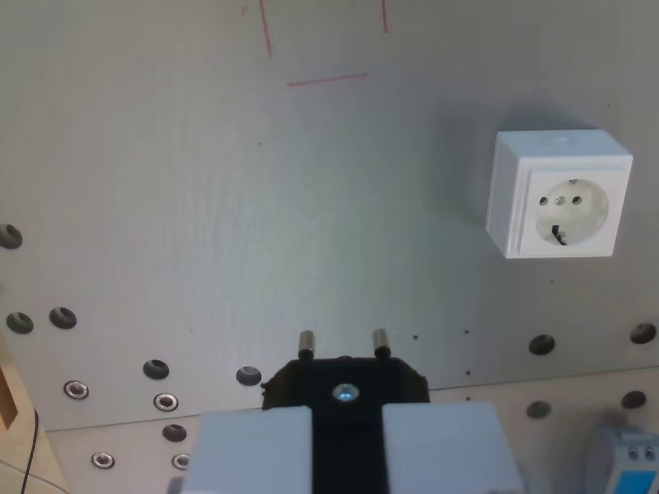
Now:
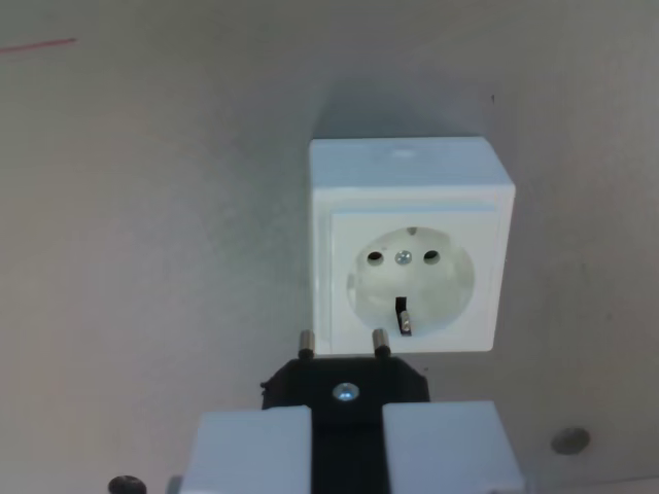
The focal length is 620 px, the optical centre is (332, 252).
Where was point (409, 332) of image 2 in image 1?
[565, 243]
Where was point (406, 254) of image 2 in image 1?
[561, 198]
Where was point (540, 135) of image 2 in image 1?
[636, 128]
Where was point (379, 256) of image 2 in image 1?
[545, 200]
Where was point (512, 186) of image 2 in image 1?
[630, 155]
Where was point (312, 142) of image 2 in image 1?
[498, 133]
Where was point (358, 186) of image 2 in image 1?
[544, 156]
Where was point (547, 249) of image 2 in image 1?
[636, 200]
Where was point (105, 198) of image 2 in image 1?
[366, 169]
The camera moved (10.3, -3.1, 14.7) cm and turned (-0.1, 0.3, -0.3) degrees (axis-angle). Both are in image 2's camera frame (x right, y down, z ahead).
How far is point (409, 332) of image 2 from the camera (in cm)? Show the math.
Match in image 1: (565, 243)
Lens distortion: small
Without the rotation = (565, 243) rotated by (0.1, -0.3, 0.3) degrees = (561, 243)
Shift in x = 561 - 409 = 152 px
Pixels from centre = 561 - 332 = 229 px
Depth = (focal length × move right - pixels from centre × move ahead) / shift = (620 × 10.3 - 229 × 14.7) / 152 = (6386 - 3366.3) / 152 = 3019.7 / 152 = 19.9 cm
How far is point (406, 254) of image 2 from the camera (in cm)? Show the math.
Match in image 1: (561, 198)
Lens distortion: small
Without the rotation = (561, 198) rotated by (0.1, -0.3, 0.3) degrees = (558, 198)
Shift in x = 558 - 406 = 152 px
Pixels from centre = 558 - 332 = 226 px
Depth = (focal length × move right - pixels from centre × move ahead) / shift = (620 × 10.3 - 226 × 14.7) / 152 = (6386 - 3322.2) / 152 = 3063.8 / 152 = 20.2 cm
